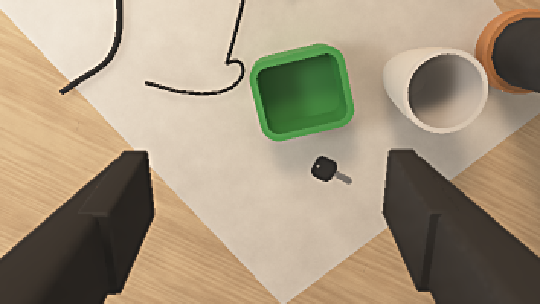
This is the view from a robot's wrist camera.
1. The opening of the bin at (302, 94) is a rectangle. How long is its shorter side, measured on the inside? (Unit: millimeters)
about 69 millimeters
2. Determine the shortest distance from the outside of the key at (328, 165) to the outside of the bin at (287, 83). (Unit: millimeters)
about 44 millimeters
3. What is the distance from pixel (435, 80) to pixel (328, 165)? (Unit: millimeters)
about 149 millimeters
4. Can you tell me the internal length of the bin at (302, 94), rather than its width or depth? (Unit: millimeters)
about 81 millimeters
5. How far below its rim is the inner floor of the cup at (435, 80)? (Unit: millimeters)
about 107 millimeters
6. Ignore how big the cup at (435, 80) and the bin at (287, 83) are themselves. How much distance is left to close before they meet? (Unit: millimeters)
about 36 millimeters
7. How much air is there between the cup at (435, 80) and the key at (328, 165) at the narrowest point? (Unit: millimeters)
about 97 millimeters
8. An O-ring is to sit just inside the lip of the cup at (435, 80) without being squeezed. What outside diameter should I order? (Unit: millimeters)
about 65 millimeters
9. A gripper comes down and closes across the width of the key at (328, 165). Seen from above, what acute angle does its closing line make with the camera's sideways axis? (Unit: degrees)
about 62°
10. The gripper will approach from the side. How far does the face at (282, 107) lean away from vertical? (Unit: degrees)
about 90°
